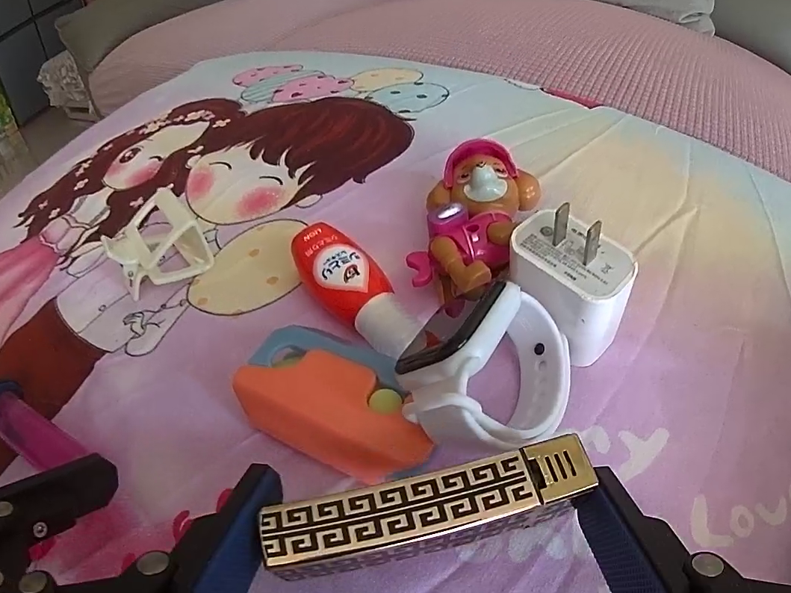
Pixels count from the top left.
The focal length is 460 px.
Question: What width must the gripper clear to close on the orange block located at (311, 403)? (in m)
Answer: About 0.033 m across.

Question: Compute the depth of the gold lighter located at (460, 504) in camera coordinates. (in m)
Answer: Its depth is about 0.098 m.

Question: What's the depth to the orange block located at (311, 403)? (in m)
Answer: I'd estimate 0.137 m.

